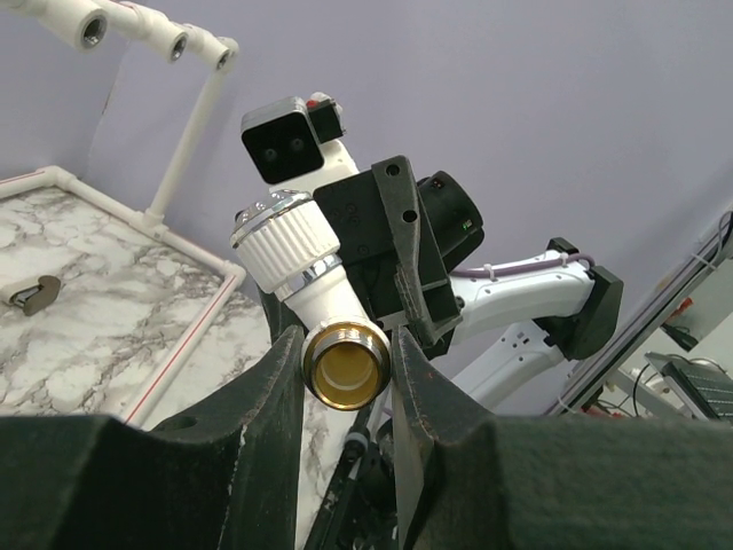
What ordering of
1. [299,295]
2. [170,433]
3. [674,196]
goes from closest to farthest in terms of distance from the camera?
[170,433] → [299,295] → [674,196]

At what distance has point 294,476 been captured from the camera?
118 mm

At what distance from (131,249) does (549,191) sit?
0.74 metres

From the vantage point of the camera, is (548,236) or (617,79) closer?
(617,79)

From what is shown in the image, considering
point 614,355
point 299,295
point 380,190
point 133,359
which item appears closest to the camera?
point 299,295

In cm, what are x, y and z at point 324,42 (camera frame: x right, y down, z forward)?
(-7.7, -40.0, 75.1)

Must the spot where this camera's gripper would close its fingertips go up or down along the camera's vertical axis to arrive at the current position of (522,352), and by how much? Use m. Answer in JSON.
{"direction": "down", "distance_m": 0.066}

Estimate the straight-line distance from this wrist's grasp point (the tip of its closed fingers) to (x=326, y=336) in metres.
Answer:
0.02

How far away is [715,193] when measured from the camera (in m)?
0.70

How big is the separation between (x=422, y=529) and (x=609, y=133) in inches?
30.79

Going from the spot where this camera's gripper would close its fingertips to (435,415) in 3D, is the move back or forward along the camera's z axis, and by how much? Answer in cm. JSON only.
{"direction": "back", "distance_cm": 7.2}

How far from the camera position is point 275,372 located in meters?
0.10

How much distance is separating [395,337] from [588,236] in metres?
0.73

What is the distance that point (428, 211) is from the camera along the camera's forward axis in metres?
0.33

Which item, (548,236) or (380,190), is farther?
(548,236)

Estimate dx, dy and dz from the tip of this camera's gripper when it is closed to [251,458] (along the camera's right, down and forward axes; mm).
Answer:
(-13, 11, -74)

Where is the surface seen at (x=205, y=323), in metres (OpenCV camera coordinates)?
(-0.264, 0.069, 0.718)

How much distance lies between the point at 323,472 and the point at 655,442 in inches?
25.60

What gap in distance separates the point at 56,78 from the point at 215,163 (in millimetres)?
279

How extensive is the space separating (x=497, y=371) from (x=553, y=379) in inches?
14.25

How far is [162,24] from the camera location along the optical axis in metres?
0.46

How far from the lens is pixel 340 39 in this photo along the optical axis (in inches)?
29.26

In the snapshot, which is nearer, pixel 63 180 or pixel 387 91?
pixel 387 91

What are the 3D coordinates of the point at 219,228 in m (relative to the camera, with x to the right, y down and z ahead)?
(-0.307, -0.106, 0.911)

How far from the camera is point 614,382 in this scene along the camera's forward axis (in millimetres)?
781

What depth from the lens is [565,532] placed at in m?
0.03

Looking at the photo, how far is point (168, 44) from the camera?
464 millimetres
